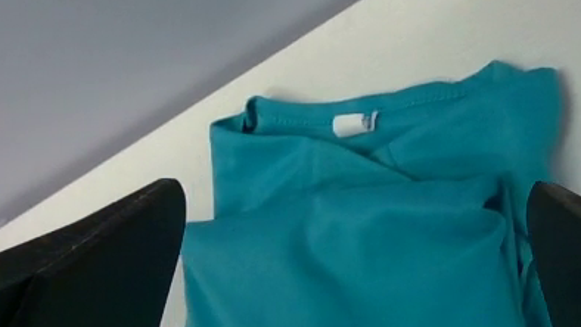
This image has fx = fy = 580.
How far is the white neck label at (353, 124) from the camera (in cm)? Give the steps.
Physical size ≈ 2.5 cm
Edges: (332, 126), (375, 123)
Size in pixels = √((375 - 332)² + (126 - 123)²) = 43 px
Distance from the camera = focal length · physical size / size in pixels = 580 · 2.5 / 43 = 33.7 cm
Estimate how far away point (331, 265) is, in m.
0.29
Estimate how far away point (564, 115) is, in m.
0.27
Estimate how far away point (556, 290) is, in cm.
12.4
